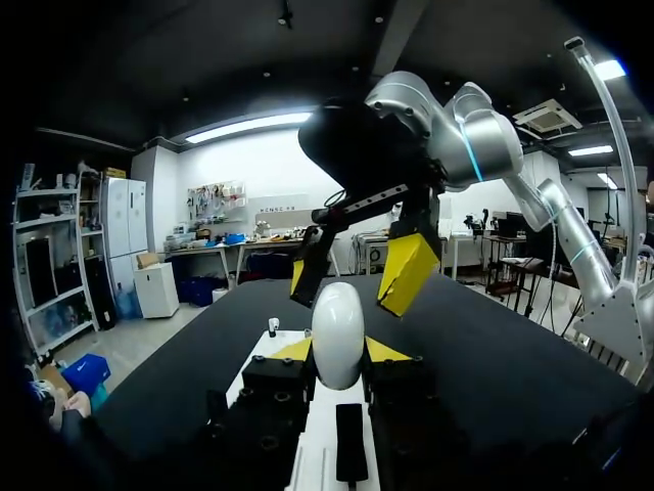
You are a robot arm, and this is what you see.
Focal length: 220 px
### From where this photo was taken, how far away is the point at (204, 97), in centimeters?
Roughly 194 centimeters.

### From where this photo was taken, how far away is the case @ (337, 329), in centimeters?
Roughly 9 centimeters.

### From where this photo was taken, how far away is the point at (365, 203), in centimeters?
Roughly 18 centimeters.

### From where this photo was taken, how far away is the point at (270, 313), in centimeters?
Roughly 44 centimeters.

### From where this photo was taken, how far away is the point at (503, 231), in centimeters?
Roughly 218 centimeters.

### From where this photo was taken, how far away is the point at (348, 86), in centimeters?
Roughly 229 centimeters.

